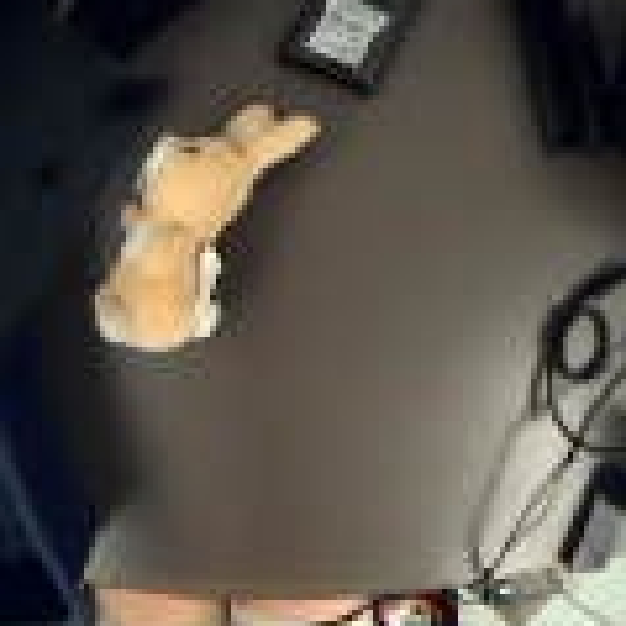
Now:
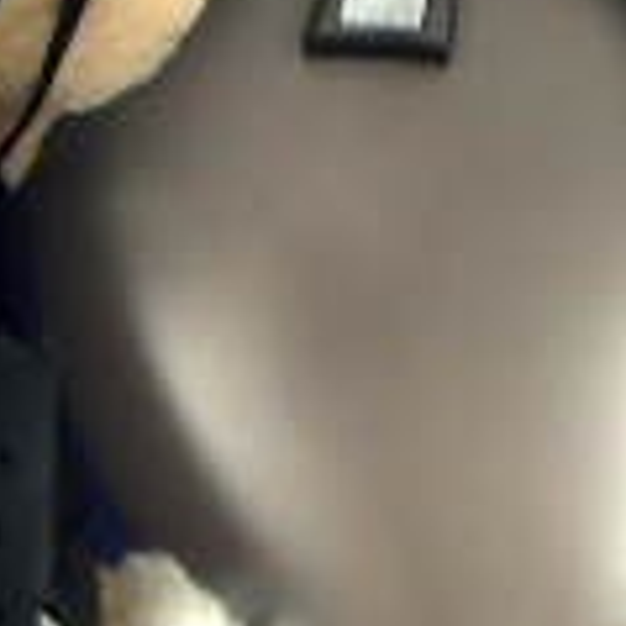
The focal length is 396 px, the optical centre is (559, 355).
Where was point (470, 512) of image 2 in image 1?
[294, 429]
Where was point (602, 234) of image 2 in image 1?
[447, 249]
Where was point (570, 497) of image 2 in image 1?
[375, 442]
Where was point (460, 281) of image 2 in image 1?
[330, 254]
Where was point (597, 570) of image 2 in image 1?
[389, 515]
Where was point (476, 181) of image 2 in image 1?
[363, 187]
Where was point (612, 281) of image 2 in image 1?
[446, 286]
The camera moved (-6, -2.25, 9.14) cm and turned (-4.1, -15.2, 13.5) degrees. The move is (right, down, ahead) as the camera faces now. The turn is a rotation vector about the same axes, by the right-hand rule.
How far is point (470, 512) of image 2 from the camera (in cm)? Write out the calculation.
Same point in image 1: (294, 429)
Lens distortion: too large to triangulate
Depth by eye ≈ 23.9 cm
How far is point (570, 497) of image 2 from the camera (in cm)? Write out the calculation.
Same point in image 1: (375, 442)
Lens distortion: too large to triangulate
Depth by eye ≈ 27.4 cm
